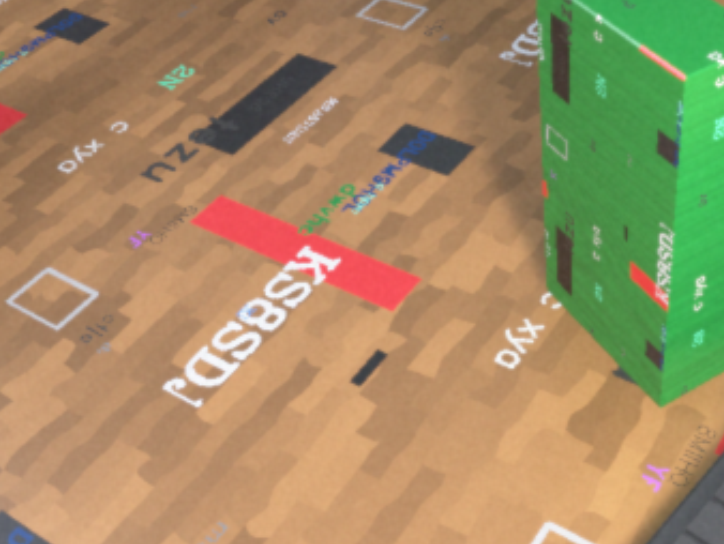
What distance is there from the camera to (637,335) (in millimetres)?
451

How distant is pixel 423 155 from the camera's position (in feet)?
2.000

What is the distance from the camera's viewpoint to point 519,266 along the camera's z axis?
536mm

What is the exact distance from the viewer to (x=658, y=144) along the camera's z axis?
14.62 inches

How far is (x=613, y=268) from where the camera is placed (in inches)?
17.52

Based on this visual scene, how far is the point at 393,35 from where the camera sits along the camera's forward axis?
703mm

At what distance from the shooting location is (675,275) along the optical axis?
405mm

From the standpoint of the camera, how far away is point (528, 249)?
544mm
